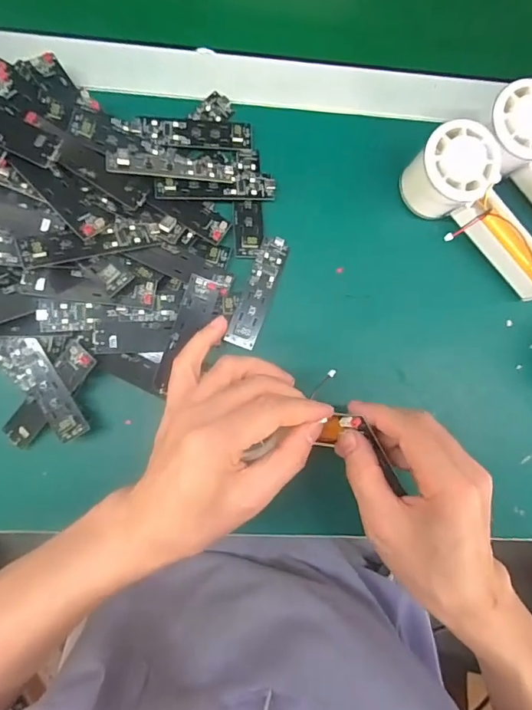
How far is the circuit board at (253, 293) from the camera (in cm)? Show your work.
Edges: (279, 237), (236, 346)
True size ≈ 9.3 cm
Size in pixels = √((279 - 236)² + (346 - 237)²) = 117 px
Focal length ≈ 460 px
Distance from the camera = focal length × true size / size in pixels = 460 × 9.3 / 117 = 36.6 cm
